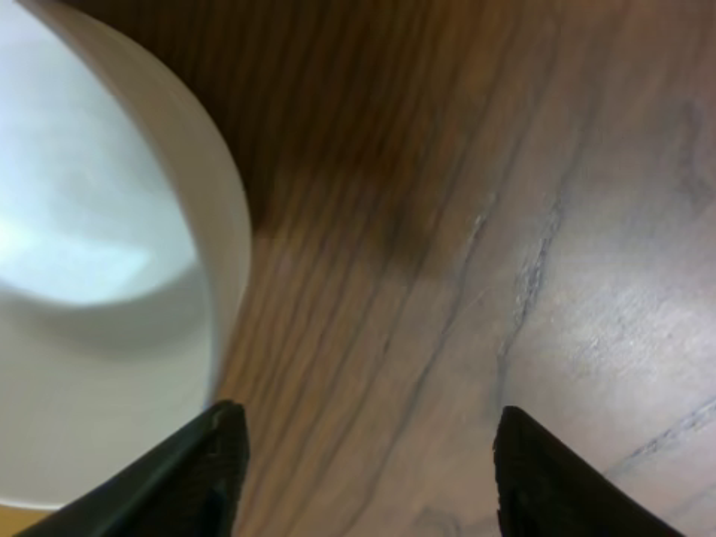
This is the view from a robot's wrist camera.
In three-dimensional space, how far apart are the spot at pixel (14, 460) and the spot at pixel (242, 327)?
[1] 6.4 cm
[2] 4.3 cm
[1] 6.4 cm
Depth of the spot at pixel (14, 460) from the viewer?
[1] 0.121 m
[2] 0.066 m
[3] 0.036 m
[1] 0.121 m
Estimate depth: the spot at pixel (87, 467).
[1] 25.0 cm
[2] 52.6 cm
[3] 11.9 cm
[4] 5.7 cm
[3] 11.9 cm
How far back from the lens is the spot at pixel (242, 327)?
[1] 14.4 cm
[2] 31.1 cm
[1] 14.4 cm
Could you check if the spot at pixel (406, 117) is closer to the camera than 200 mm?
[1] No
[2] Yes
[2] Yes
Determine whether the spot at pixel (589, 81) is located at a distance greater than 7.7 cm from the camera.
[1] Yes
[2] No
[1] Yes
